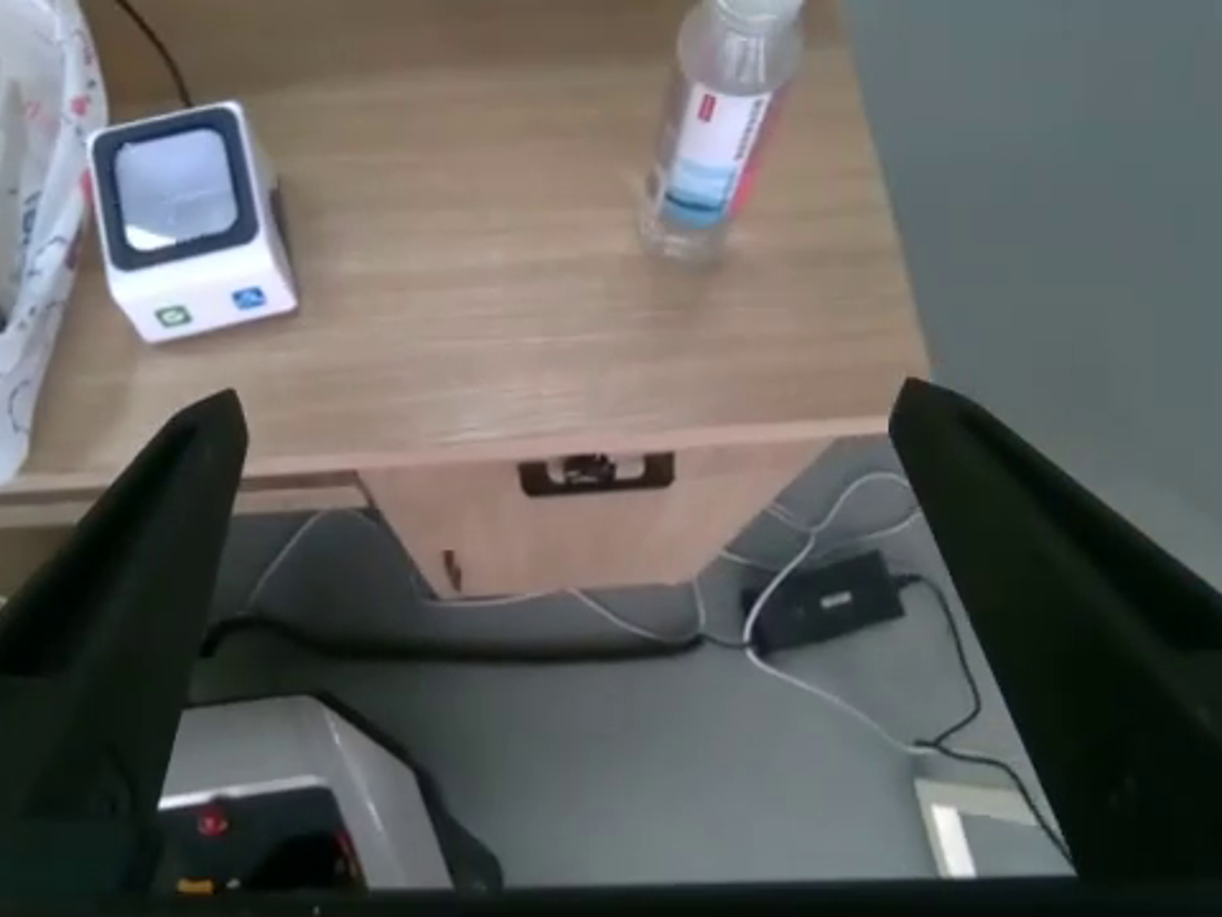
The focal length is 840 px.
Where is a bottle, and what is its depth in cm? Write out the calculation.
Position in the image: (714, 156)
Edges: (665, 114), (767, 136)
Size in pixels = √((767 − 665)² + (136 − 114)²) = 104 px
Physical size ≈ 5.0 cm
Distance from the camera = focal length × physical size / size in pixels = 840 × 5.0 / 104 = 40.4 cm
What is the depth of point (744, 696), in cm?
113.3
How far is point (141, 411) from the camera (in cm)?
49.8
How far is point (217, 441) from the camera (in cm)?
10.5
